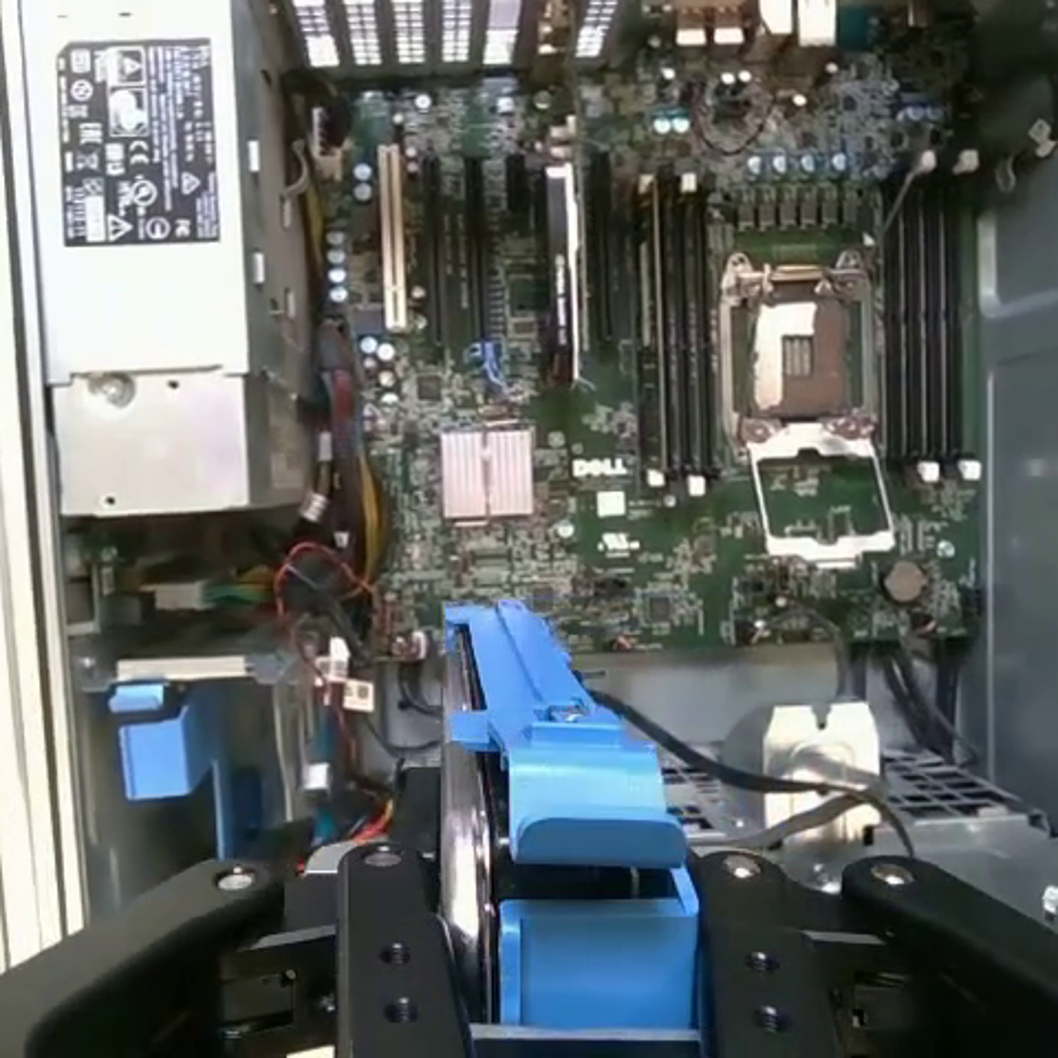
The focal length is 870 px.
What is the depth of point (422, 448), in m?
0.43
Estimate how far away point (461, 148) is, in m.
0.42
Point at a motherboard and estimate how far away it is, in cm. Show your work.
Pixel: (653, 298)
Edge pixels: (638, 53), (685, 646)
Size in the image = sqrt((685 - 638)^2 + (646 - 53)^2) = 595 px
Physical size ≈ 29.3 cm
Depth = focal length * physical size / size in the image = 870 * 29.3 / 595 = 42.8 cm
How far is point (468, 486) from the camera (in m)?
0.42
